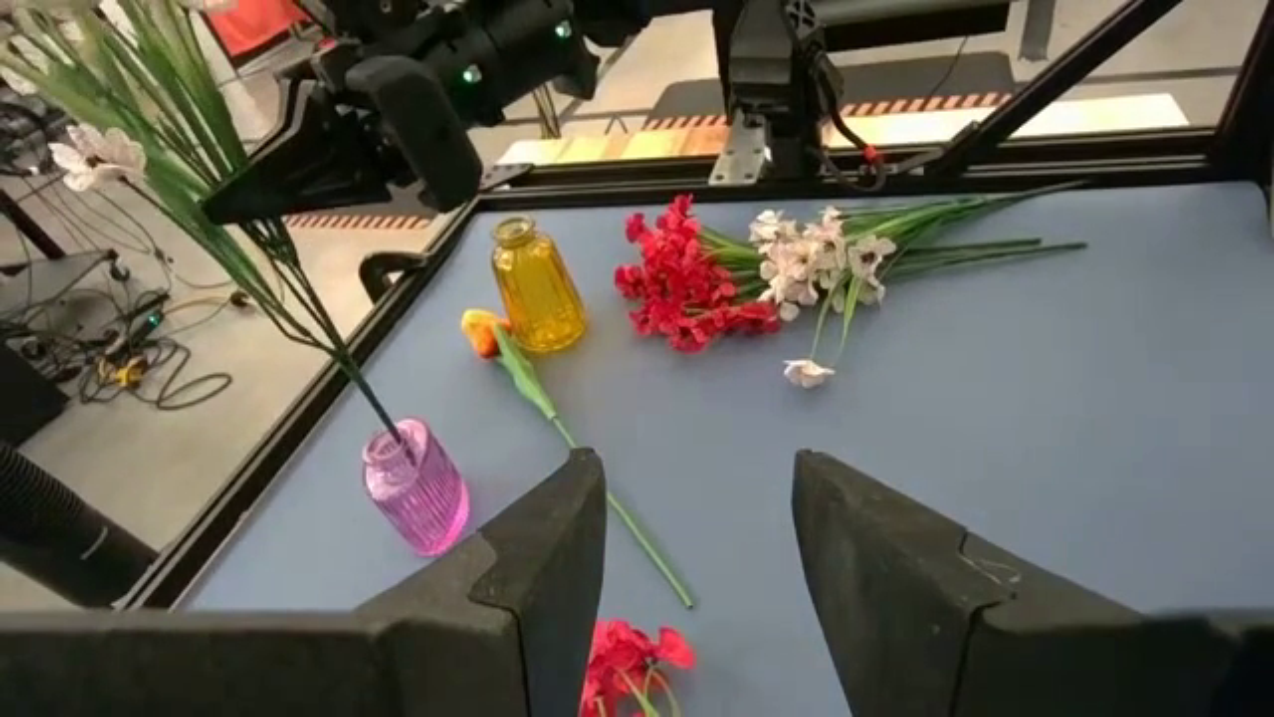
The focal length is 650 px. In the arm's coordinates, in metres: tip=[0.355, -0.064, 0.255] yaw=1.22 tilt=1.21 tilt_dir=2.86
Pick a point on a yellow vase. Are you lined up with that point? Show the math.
Yellow vase: at (532, 285)
Spot straight below the gripper: below the image
Offset right in the image ≈ -0.135 m
Offset up in the image ≈ 0.363 m
Image right, in the arm's axes = (cos(yaw), sin(yaw)) = (cos(1.22), sin(1.22)) = (0.344, 0.939)
Image up, in the arm's axes = (-sin(yaw), cos(yaw)) = (-0.939, 0.344)
Move = offset right × image right + offset up × image up = -0.135 × (0.344, 0.939) + 0.363 × (-0.939, 0.344) = (-0.387, -0.002) m
Target = tip + move = (0.355, -0.064) + (-0.387, -0.002) = (-0.032, -0.066) m
Distance to move = √((-0.387)² + (-0.002)²) = 0.387 m
Lined up (within 0.02 m)? 0.387 ≥ 0.02, so no
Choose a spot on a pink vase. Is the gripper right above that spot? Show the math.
Pink vase: at (415, 484)
Spot straight below the gripper: below the image
Offset right in the image ≈ -0.190 m
Offset up in the image ≈ 0.182 m
Image right, in the arm's axes = (cos(yaw), sin(yaw)) = (cos(1.22), sin(1.22)) = (0.344, 0.939)
Image up, in the arm's axes = (-sin(yaw), cos(yaw)) = (-0.939, 0.344)
Move = offset right × image right + offset up × image up = -0.190 × (0.344, 0.939) + 0.182 × (-0.939, 0.344) = (-0.236, -0.116) m
Target = tip + move = (0.355, -0.064) + (-0.236, -0.116) = (0.119, -0.180) m
Distance to move = √((-0.236)² + (-0.116)²) = 0.263 m
Lined up (within 0.02 m)? 0.263 ≥ 0.02, so no
